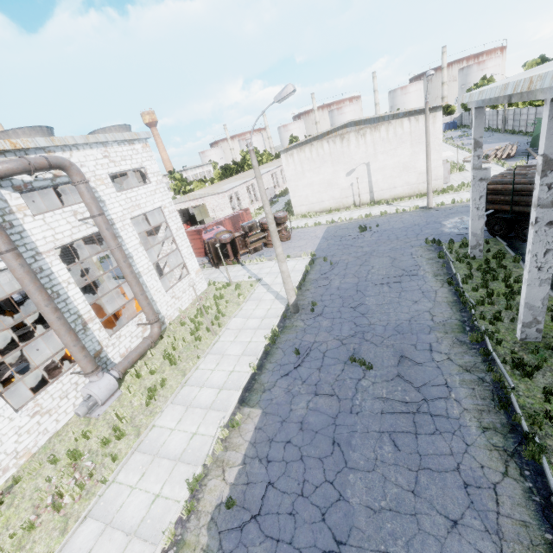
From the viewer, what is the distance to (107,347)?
1431cm

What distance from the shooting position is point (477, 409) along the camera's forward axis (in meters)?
8.20

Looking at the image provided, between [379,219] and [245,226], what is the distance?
41.1 feet

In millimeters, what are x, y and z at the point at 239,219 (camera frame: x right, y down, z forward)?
(-4074, -6374, 30672)

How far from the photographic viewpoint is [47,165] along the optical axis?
11352 millimetres

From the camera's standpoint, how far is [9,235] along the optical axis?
36.1 ft

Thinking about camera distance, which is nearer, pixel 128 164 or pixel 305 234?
pixel 128 164

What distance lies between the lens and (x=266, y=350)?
517 inches

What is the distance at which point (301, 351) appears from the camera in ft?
40.9

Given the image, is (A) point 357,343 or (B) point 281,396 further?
(A) point 357,343

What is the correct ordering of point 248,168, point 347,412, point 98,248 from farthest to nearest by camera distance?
1. point 248,168
2. point 98,248
3. point 347,412

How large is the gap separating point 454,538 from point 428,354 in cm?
561

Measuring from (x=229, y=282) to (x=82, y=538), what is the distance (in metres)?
15.0

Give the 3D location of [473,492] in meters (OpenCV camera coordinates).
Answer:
(4.67, 5.10, 6.54)

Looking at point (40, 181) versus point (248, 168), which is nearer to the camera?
point (40, 181)

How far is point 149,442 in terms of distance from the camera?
10.2 m

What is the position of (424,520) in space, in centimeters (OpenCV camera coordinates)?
(338, 557, 631)

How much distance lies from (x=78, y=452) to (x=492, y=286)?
61.4 feet

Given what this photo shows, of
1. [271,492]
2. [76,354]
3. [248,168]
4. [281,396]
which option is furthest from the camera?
[248,168]

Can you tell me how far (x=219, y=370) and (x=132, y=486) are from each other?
16.4 feet

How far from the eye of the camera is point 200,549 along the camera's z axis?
6.93 metres

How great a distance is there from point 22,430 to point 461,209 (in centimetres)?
3036

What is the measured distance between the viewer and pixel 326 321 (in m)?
14.0
